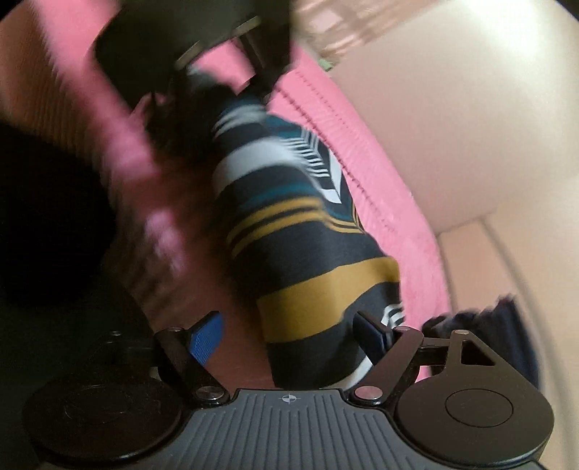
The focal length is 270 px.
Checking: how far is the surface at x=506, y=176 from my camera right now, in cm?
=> 109 cm.
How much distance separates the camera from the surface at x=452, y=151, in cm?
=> 117 cm.
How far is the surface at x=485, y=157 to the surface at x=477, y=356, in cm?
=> 156 cm.
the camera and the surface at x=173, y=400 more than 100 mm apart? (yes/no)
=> No.
